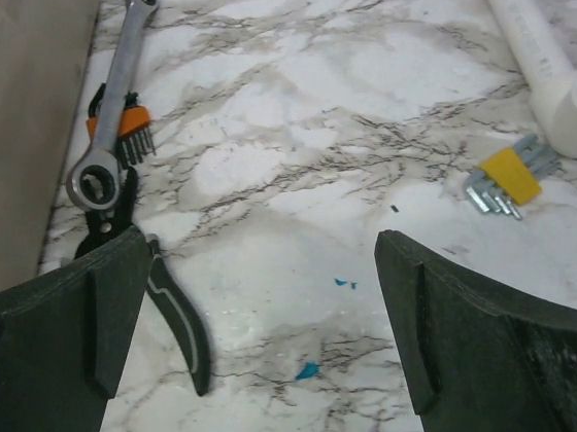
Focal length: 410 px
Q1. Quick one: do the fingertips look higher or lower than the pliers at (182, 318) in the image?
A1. In the image, the fingertips appear higher than the pliers at (182, 318).

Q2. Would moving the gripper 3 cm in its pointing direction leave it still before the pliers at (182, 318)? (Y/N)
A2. N

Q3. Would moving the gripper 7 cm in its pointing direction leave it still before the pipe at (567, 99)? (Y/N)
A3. Y

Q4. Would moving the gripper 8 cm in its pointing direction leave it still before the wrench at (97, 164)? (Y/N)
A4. Y

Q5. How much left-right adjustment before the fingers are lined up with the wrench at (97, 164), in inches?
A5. My estimate is 4.7 in left.

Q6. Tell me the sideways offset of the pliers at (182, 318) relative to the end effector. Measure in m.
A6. For the pliers at (182, 318): 0.051 m left.

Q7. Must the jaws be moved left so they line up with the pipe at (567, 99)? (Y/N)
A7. N

